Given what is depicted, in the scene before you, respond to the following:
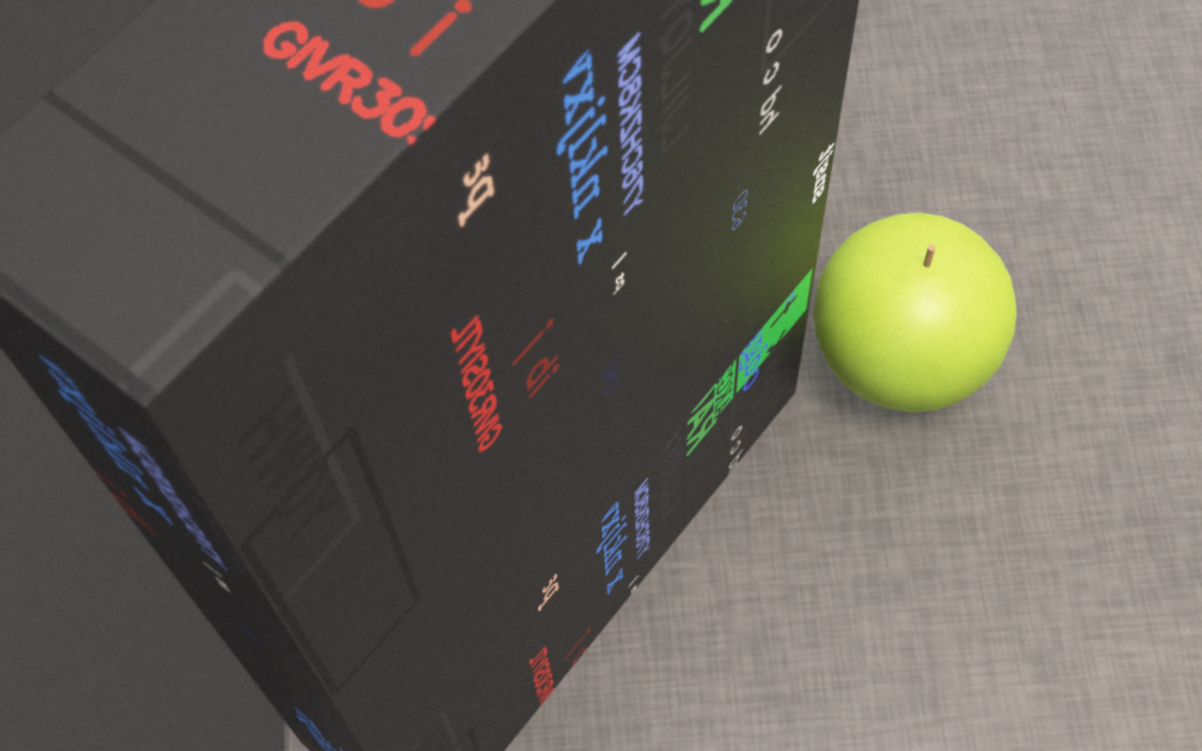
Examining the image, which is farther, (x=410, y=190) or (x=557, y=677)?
(x=557, y=677)

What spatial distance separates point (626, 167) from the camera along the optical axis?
0.316m

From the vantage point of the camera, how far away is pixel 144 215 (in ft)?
0.773

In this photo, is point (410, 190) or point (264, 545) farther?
point (264, 545)

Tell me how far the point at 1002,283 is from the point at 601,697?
0.603 feet

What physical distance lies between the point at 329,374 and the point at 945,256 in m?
0.292

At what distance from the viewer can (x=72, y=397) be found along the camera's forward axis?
260 mm

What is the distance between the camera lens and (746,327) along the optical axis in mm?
454

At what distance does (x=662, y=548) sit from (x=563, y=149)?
0.255m

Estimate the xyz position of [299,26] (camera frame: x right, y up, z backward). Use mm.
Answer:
(-47, 55, -251)

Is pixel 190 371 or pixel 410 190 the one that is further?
pixel 410 190

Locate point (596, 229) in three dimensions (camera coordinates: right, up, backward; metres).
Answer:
(-0.001, 0.029, -0.321)

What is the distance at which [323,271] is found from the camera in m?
0.241

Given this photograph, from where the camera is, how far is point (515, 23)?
25.0cm

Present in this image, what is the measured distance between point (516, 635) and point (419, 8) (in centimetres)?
22.5

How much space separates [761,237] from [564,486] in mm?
84

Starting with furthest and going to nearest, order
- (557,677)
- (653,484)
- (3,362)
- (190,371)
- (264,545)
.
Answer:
1. (3,362)
2. (557,677)
3. (653,484)
4. (264,545)
5. (190,371)

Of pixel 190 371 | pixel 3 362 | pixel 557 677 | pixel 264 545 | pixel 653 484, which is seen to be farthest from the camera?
pixel 3 362

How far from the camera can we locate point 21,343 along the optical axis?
253 mm

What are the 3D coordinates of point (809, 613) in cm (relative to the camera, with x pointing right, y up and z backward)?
(6.8, -7.7, -51.7)

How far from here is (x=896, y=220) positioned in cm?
52.2

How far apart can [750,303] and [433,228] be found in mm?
194

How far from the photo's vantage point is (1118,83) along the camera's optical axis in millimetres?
611
